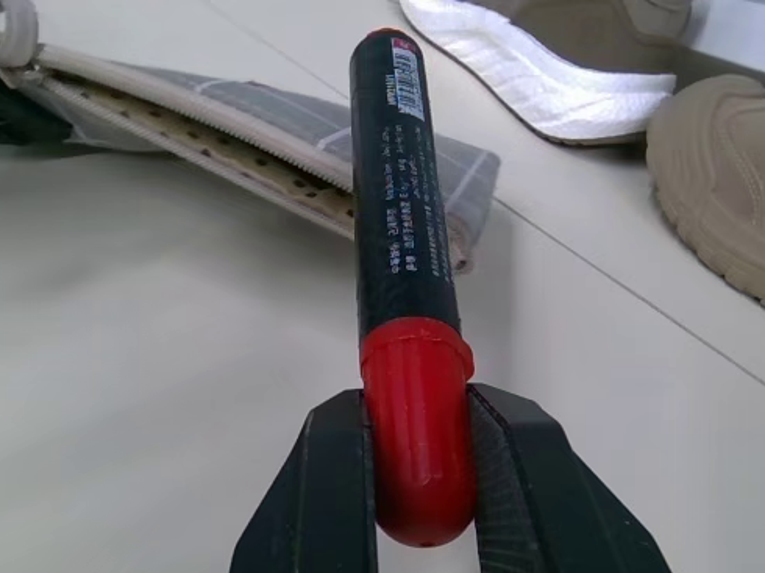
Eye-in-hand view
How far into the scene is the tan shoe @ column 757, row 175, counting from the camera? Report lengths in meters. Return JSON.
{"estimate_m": 0.280}
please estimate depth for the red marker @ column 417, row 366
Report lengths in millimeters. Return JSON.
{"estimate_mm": 95}
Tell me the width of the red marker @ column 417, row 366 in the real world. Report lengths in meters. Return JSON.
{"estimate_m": 0.017}
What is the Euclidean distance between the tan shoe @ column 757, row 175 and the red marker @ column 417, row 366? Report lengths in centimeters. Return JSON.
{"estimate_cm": 26.9}
